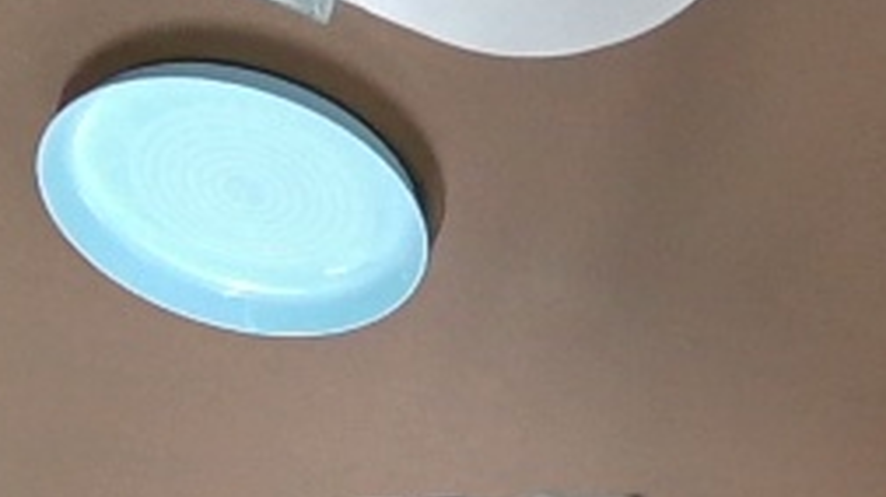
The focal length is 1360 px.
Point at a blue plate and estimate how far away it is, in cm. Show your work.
Location: (222, 190)
Endpoints: (47, 135), (426, 261)
Size in pixels = sqrt((426 - 47)**2 + (261 - 135)**2) = 399 px
True size ~ 18.6 cm
Depth = focal length * true size / size in pixels = 1360 * 18.6 / 399 = 63.4 cm
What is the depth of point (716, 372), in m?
0.756
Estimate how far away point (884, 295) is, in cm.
69.4
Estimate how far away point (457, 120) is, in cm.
61.6
